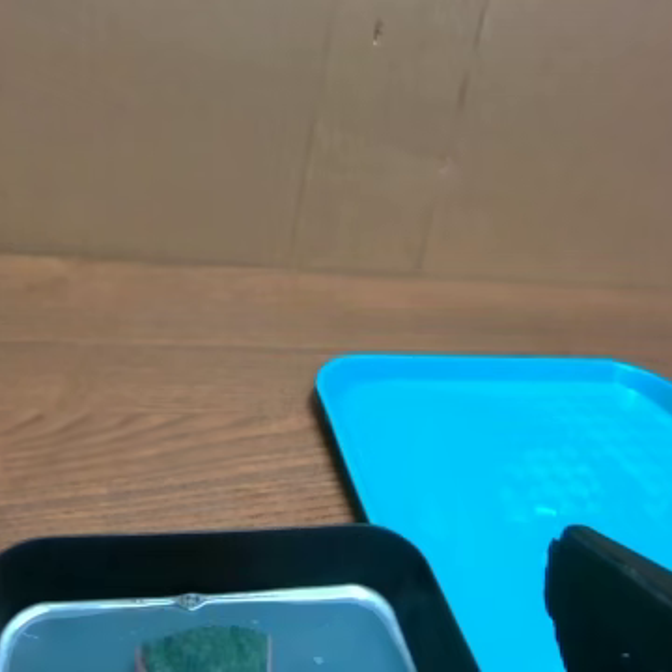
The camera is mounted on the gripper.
How much farther forward along the gripper's axis is the blue plate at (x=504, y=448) than the fingertips?
Options: 17 centimeters | 26 centimeters | 11 centimeters | 7 centimeters
Answer:
26 centimeters
Would you need to slide right to line up with the blue plate?
Options: Yes | No
Answer:
Yes
